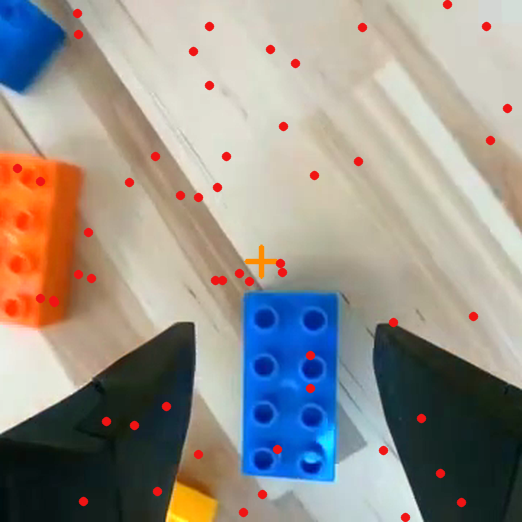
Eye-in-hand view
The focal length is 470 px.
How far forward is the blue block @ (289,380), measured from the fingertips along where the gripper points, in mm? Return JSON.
{"value_mm": 34}
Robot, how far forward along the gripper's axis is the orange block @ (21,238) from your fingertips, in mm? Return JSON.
{"value_mm": 65}
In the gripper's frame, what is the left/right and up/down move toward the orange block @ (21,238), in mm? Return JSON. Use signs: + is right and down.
{"right_mm": -93, "down_mm": -7}
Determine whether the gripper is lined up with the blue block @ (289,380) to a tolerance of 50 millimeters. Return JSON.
{"value": true}
